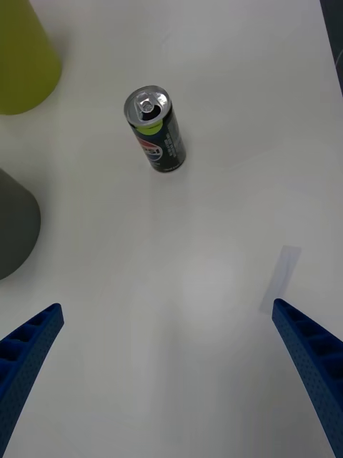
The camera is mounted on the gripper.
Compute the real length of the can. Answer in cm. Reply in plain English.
The actual length of the can is close to 10.9cm.
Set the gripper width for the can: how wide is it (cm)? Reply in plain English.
The real width of the can is roughly 4.8cm.
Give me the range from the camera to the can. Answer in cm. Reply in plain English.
The camera sees the can at a depth of 29.5cm.
